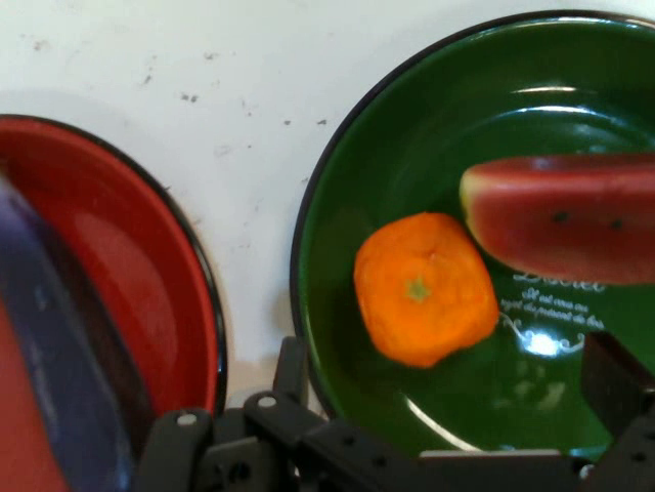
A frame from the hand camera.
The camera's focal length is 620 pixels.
Say whether pixel (368, 111) is located less than 19 inches from the camera that shot this. yes
How far does the purple eggplant at (60, 359) lie from the point of view of this shot in inches? Number only. 10.9
How far from the camera would you say the orange is in inches? Number only. 9.5
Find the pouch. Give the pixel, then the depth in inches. no pouch in view
What's the straight distance from pixel (439, 219) over to pixel (479, 107) in inches? Number only. 3.0
